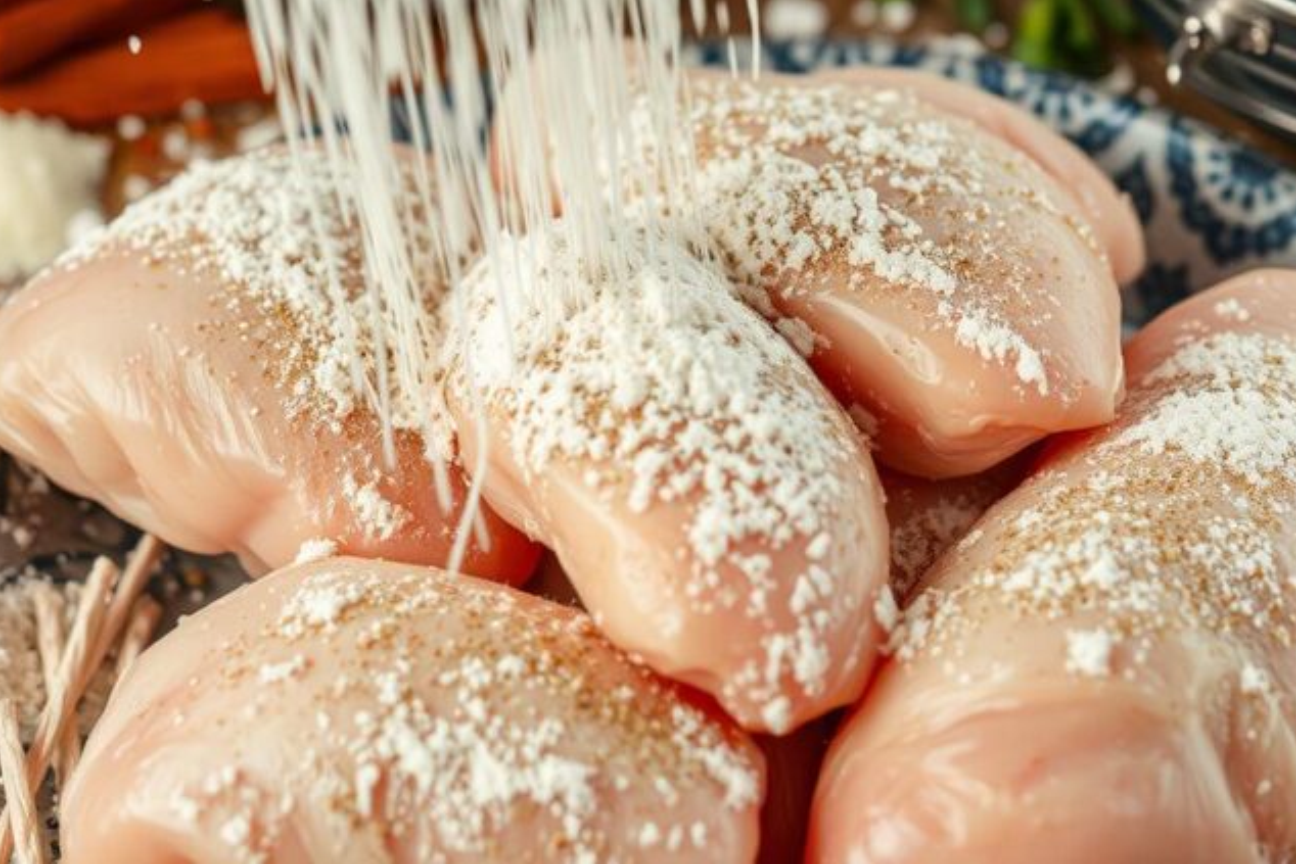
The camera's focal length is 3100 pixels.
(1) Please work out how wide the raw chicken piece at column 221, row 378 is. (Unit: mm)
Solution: 74 mm
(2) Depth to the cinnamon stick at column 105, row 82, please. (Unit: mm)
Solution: 720 mm
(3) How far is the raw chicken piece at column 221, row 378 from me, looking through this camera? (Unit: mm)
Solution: 555 mm
